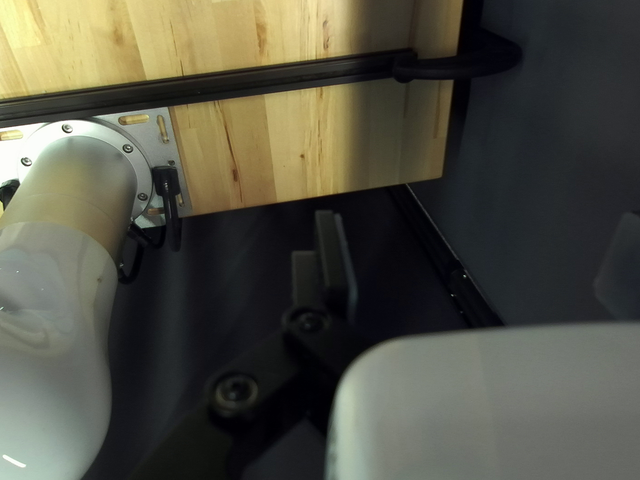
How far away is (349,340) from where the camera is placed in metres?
0.098

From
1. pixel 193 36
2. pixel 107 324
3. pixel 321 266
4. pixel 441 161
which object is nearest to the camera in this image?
pixel 321 266

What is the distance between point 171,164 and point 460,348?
43.9 cm

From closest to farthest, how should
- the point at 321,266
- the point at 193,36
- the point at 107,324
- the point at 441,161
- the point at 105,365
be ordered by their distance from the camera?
the point at 321,266
the point at 105,365
the point at 107,324
the point at 193,36
the point at 441,161

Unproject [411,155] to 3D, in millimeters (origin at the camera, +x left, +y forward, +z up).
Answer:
(-98, 520, 92)

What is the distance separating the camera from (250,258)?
2.398 feet

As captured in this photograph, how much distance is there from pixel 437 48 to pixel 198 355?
1.494 feet

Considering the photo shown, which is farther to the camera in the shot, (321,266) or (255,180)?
(255,180)

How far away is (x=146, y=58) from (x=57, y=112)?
0.097m

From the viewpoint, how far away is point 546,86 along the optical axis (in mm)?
456

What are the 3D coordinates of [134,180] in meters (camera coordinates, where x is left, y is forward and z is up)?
(0.177, 0.436, 0.057)

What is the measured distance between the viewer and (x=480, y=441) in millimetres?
65

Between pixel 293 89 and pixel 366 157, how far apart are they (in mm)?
113

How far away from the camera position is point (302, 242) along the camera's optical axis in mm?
754

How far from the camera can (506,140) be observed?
1.724 feet

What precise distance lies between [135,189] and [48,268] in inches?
6.51

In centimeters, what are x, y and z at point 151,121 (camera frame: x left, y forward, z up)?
(16.1, 43.8, 11.3)

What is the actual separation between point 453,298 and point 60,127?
0.539 metres

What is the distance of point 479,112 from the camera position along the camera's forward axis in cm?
56.1

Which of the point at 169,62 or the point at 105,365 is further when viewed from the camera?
the point at 169,62

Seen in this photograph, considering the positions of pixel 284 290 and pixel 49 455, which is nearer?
pixel 49 455

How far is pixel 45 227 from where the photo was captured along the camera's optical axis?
0.307 m

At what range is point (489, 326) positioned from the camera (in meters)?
0.608
